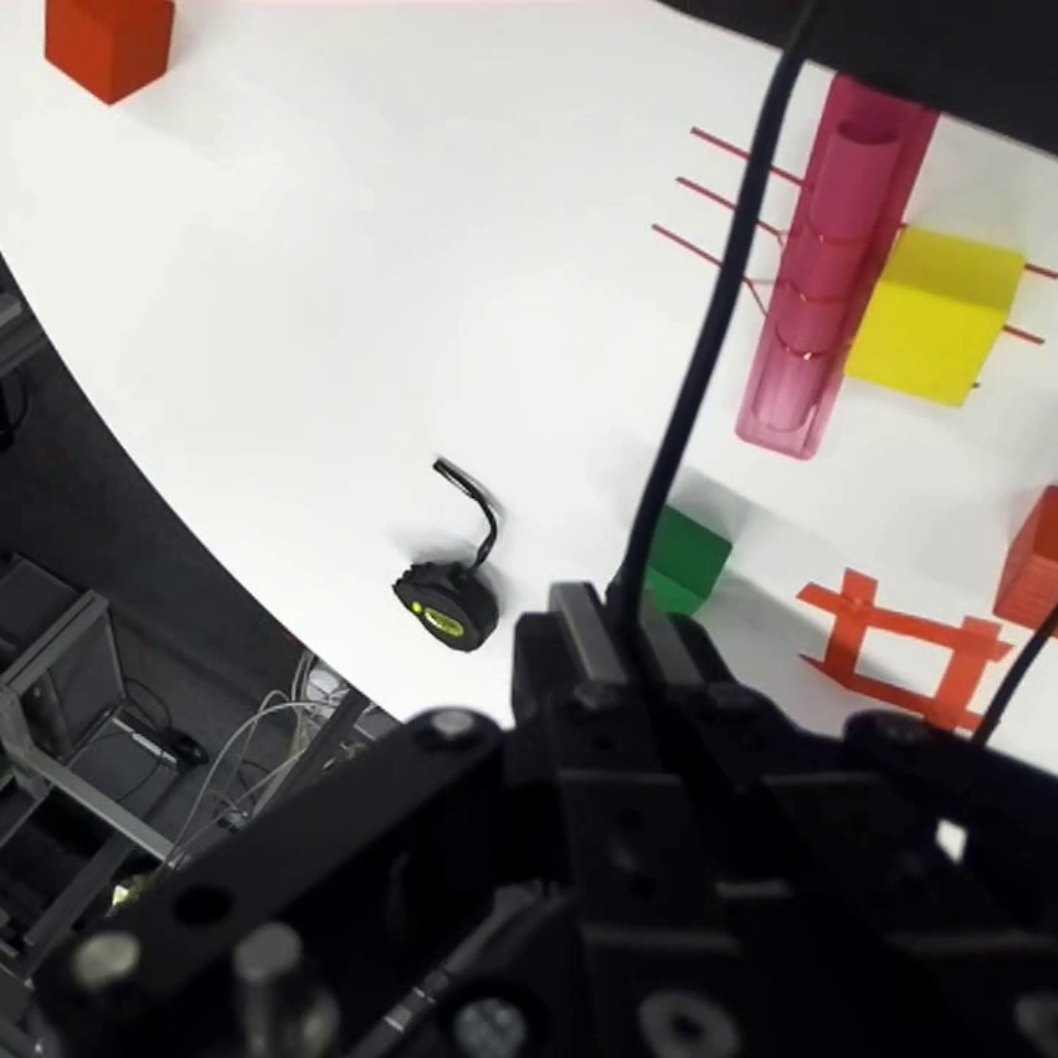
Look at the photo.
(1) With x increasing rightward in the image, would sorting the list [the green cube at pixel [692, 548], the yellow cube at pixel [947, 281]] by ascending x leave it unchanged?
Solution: yes
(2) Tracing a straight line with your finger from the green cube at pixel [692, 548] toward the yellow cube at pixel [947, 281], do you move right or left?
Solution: right
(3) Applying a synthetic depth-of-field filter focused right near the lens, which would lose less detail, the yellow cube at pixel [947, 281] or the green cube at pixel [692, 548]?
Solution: the yellow cube
